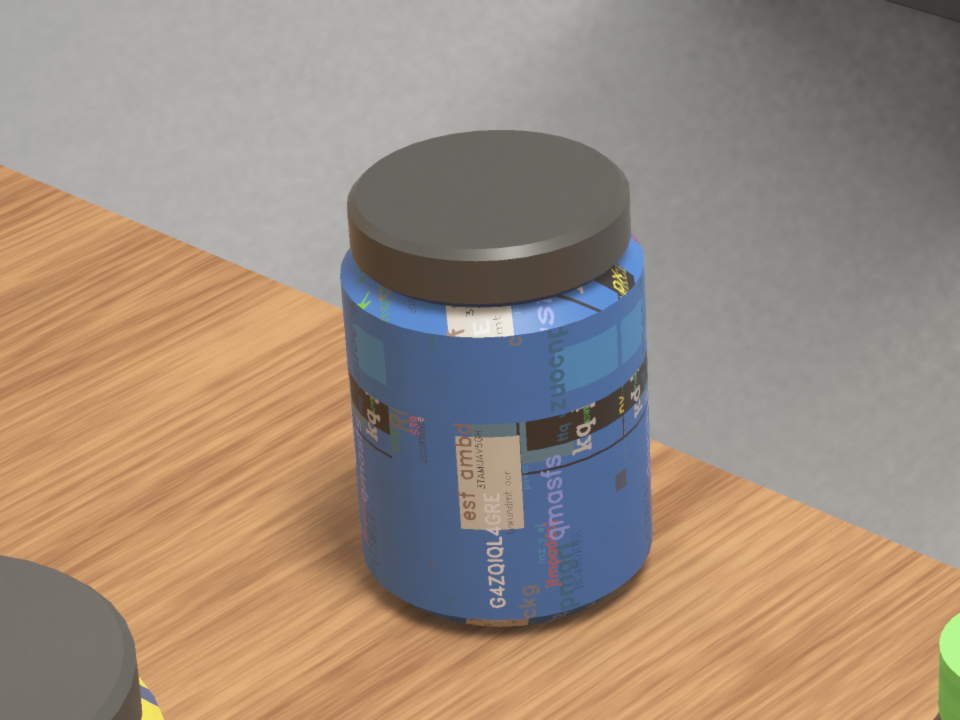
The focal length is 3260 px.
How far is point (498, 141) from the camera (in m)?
0.781
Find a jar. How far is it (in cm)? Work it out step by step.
Pixel: (498, 376)
Edge pixels: (488, 130), (503, 626)
Apparent size = √((503 - 488)² + (626 - 130)²) = 496 px
Physical size ≈ 11.9 cm
Depth = focal length · physical size / apparent size = 3260 · 11.9 / 496 = 78.2 cm
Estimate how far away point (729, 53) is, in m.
2.844
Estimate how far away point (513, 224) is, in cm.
74.3
